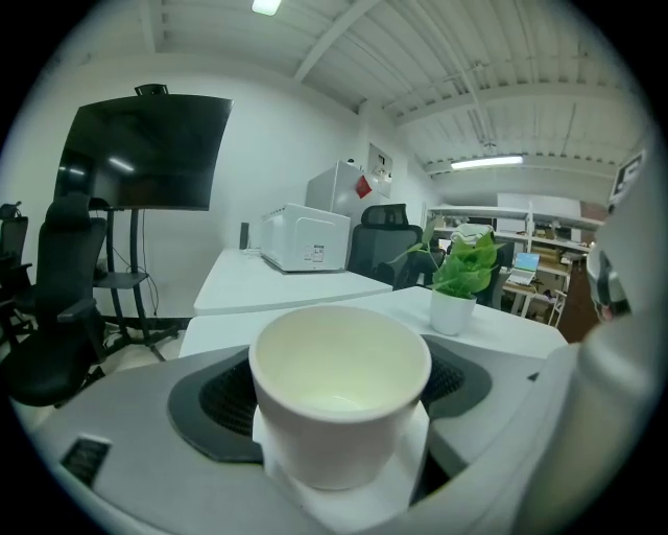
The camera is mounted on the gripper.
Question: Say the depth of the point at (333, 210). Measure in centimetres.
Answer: 108.3 cm

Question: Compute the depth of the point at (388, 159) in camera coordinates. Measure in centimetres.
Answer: 181.1 cm

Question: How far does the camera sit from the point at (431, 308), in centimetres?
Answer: 29.6 cm

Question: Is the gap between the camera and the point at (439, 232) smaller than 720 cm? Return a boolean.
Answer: true

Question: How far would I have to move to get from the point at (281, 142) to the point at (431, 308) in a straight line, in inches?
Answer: 67.9 in

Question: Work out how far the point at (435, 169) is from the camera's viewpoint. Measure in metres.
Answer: 2.691 m

